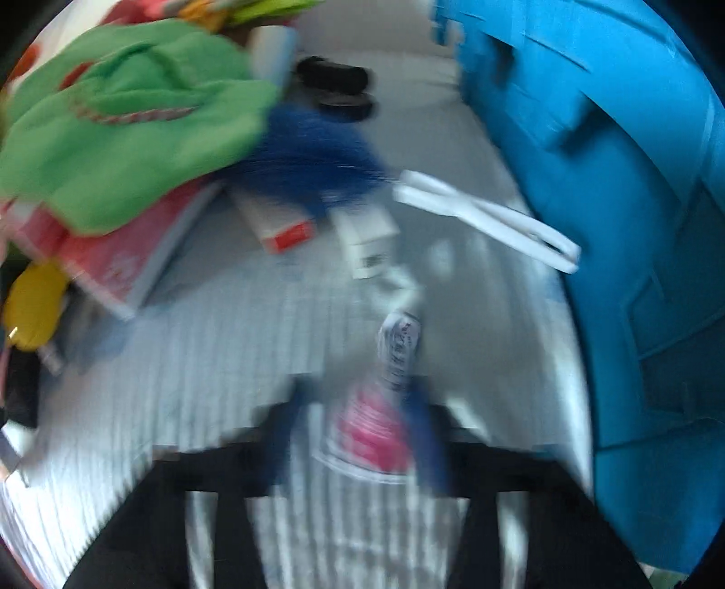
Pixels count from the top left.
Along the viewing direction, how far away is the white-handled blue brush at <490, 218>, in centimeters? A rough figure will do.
11 cm
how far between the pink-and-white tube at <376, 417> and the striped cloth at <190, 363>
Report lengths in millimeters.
99 mm
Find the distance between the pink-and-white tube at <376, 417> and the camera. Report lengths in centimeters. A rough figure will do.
12 cm
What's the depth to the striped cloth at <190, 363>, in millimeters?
127 mm
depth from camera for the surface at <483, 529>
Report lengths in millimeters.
42 mm
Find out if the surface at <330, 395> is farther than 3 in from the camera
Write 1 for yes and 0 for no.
1
